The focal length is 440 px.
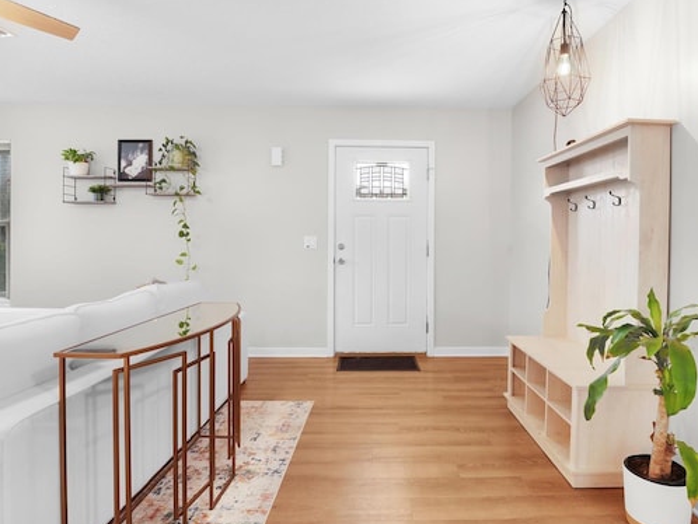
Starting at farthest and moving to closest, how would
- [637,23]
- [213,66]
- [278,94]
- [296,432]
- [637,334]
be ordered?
1. [278,94]
2. [213,66]
3. [296,432]
4. [637,23]
5. [637,334]

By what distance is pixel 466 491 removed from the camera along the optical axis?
6.75 ft

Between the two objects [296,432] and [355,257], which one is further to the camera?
[355,257]

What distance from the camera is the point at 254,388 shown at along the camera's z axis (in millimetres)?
3487

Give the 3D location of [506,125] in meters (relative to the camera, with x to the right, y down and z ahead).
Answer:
(1.54, -1.33, 4.13)

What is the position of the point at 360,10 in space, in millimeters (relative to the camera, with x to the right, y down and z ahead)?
(69, -1385, 2366)

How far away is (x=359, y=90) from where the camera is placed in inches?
145

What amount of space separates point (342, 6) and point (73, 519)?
8.23 feet

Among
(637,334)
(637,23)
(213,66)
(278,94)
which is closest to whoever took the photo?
(637,334)

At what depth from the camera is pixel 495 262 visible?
13.8 ft

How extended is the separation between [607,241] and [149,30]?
2.94 metres

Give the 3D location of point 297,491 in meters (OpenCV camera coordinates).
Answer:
(-0.23, 1.04, 2.11)

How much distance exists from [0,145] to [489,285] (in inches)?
193

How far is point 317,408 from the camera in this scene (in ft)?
10.1

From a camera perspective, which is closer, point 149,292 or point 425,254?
point 149,292

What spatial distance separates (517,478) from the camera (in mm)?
2144

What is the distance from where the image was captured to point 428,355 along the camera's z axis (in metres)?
4.28

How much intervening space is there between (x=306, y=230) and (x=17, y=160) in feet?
9.14

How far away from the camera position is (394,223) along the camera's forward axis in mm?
4234

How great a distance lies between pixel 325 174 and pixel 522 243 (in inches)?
75.7

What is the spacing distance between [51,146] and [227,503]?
12.8 feet

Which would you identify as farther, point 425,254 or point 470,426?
point 425,254

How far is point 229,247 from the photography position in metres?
4.33
